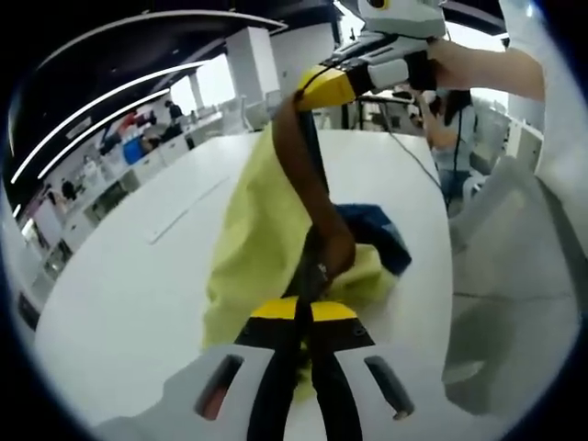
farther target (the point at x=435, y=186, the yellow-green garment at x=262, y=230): point at x=435, y=186
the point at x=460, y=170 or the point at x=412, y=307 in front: point at x=412, y=307
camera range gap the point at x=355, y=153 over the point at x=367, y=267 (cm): 33.7
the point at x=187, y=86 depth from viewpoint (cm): 487.1
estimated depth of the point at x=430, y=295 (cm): 19.2
